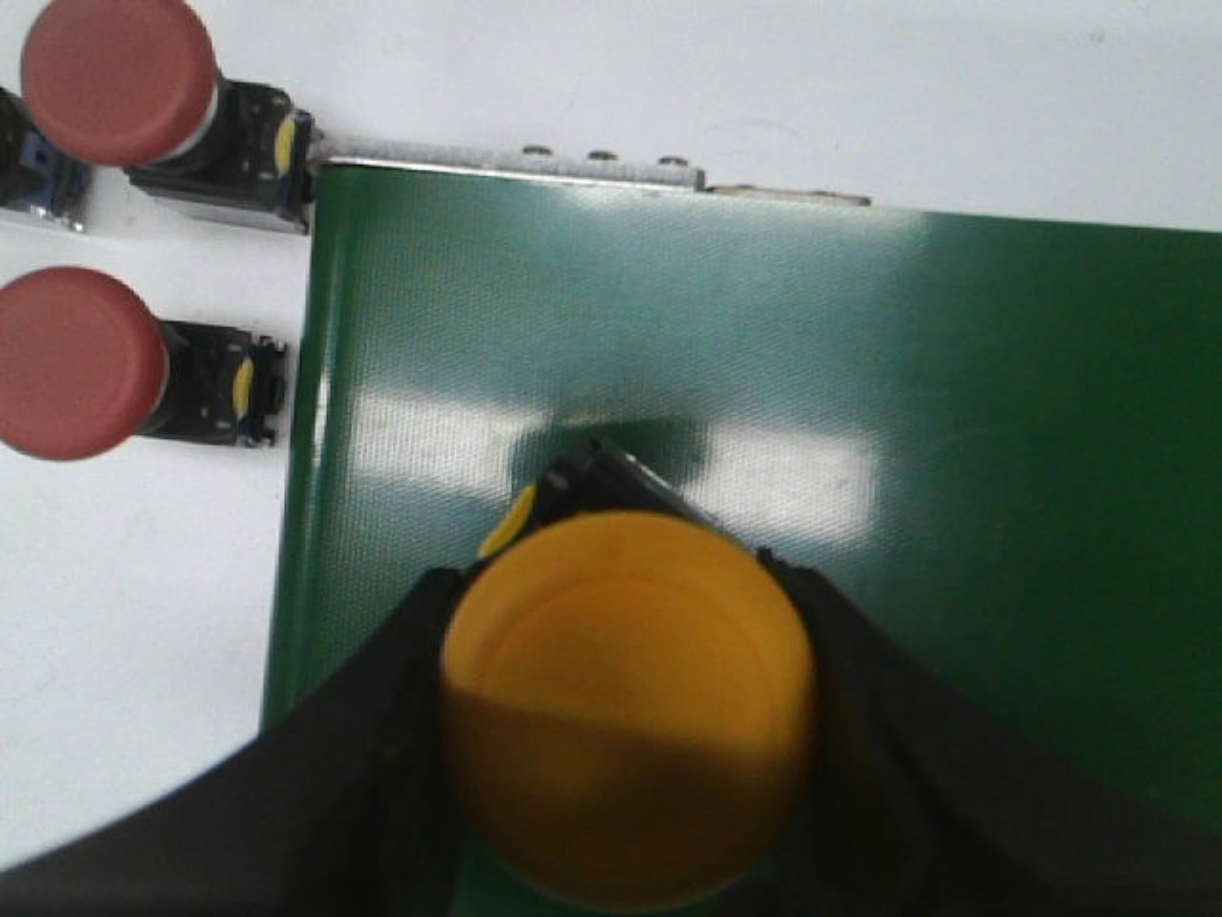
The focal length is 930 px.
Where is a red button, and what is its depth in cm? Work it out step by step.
Location: (83, 344)
Opposite edges: (84, 270), (84, 457)
Span in the image = 457 - 270 = 187 px
Physical span ≈ 3.6 cm
Depth = focal length * physical span / span in the image = 930 * 3.6 / 187 = 17.9 cm
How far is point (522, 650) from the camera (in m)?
0.097
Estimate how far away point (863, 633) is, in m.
0.103
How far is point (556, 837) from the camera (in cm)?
9.4
